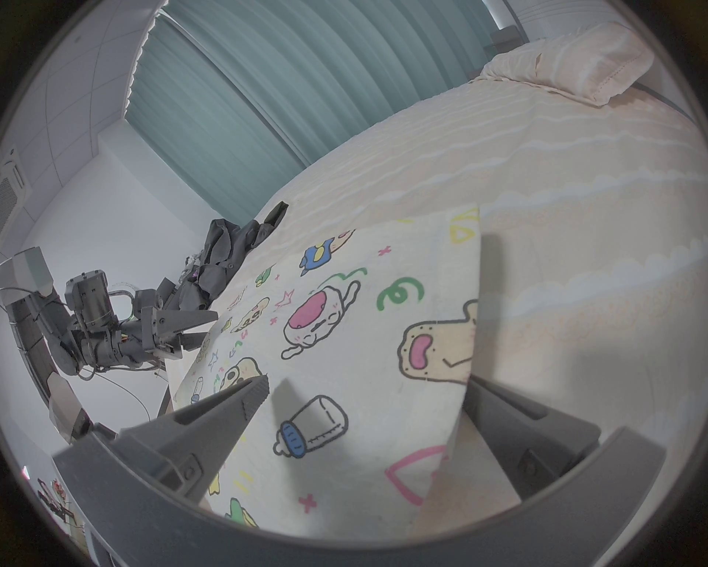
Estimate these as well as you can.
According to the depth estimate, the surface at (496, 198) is 0.12 meters from the camera.
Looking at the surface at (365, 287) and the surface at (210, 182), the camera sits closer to the surface at (365, 287).
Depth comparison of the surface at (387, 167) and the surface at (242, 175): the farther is the surface at (242, 175).
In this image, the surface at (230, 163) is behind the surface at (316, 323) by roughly 1.47 meters.
